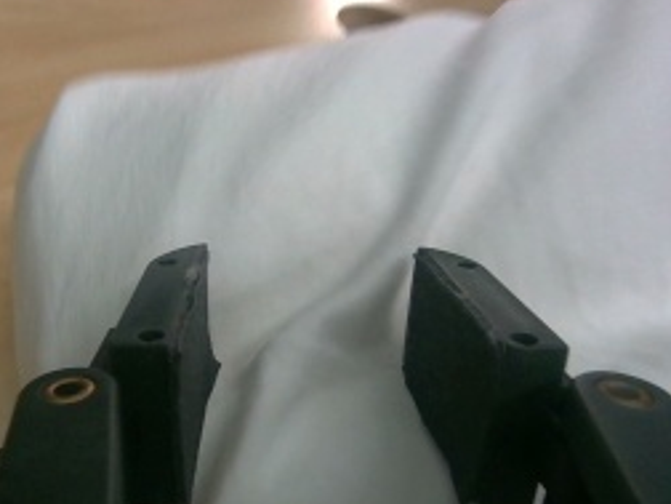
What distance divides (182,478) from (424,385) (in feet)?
0.137

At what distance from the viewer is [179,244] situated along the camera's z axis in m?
0.123

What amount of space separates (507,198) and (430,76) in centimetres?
4.5

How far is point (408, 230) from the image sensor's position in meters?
0.135

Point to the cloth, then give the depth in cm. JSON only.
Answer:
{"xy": [493, 158], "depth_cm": 14.5}

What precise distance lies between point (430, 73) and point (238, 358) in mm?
97

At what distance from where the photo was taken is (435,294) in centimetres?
9.5

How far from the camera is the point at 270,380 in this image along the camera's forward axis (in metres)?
0.106

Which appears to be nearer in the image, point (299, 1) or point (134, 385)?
point (134, 385)

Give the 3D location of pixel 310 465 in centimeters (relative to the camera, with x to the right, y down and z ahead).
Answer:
(-0.4, 3.6, 9.6)

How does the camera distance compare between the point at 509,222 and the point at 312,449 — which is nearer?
the point at 312,449

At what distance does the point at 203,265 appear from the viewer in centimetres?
9.9

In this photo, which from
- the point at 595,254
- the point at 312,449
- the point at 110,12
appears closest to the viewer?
the point at 312,449

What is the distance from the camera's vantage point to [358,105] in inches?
6.00

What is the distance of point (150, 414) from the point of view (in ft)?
0.243

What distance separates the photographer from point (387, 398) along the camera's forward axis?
10.4cm

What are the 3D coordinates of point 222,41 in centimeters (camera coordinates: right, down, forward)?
(-6.0, -11.0, 30.2)
